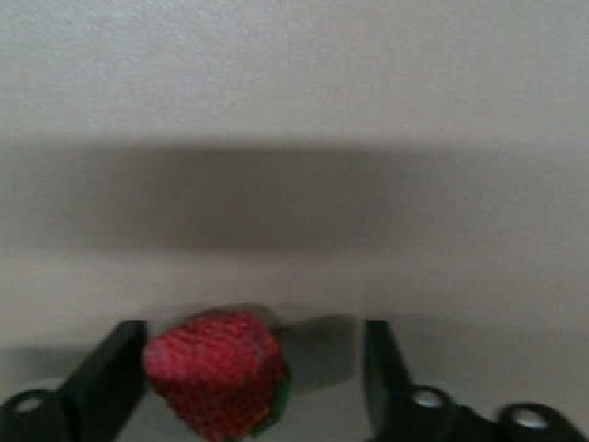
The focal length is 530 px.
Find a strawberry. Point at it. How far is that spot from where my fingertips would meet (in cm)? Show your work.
Where the fingertips would meet: pixel (252, 343), depth ≈ 16.4 cm
Strawberry: pixel (219, 370), depth ≈ 12.9 cm
Forward = object depth - fingertip depth = 12.9 - 16.4 = -3.5 cm
Right of the fingertips ≈ -0.6 cm
Down from the fingertips ≈ -0.7 cm
Distance = √(forward² + right² + down²) = √((-3.5)² + (-0.6)² + (-0.7)²) = 3.6 cm
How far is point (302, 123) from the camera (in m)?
0.141
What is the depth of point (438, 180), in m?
0.147
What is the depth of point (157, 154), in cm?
13.8
